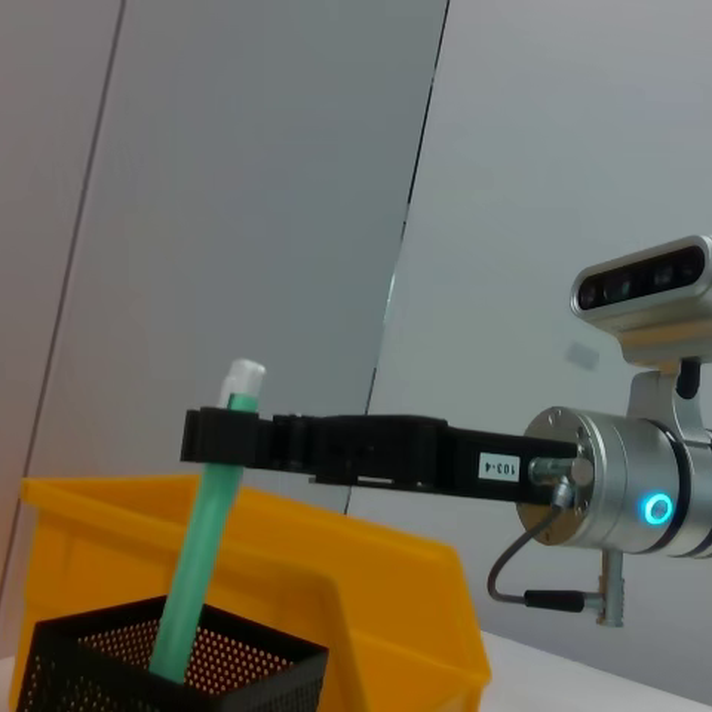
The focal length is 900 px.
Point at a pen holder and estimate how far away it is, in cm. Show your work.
Location: (88, 659)
Edge pixels: (30, 654), (327, 654)
Apparent size = 327 - 30 = 297 px
Actual size: about 9.5 cm
Depth = focal length * actual size / apparent size = 900 * 9.5 / 297 = 28.8 cm
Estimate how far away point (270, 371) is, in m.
0.733
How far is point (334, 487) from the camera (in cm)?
87.3
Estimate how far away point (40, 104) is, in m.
0.493
